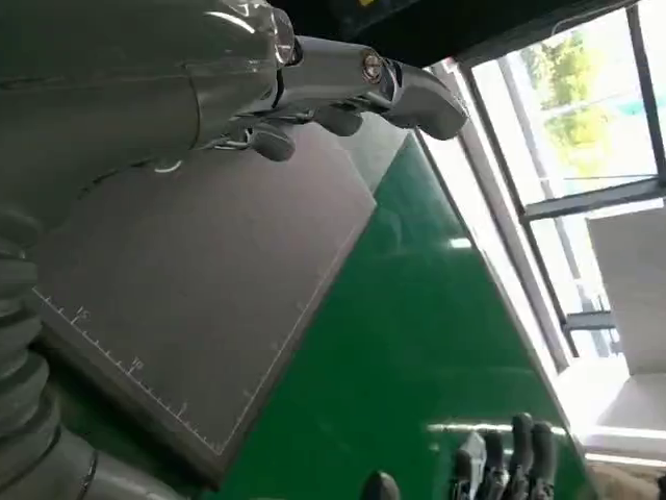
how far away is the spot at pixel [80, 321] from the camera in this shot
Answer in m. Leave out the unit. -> 0.275
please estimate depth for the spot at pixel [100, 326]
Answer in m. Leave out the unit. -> 0.282
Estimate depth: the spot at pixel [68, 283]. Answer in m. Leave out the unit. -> 0.273
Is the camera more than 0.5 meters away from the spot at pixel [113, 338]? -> no
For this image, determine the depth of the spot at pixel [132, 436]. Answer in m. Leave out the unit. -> 0.300
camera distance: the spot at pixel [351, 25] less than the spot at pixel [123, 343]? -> no
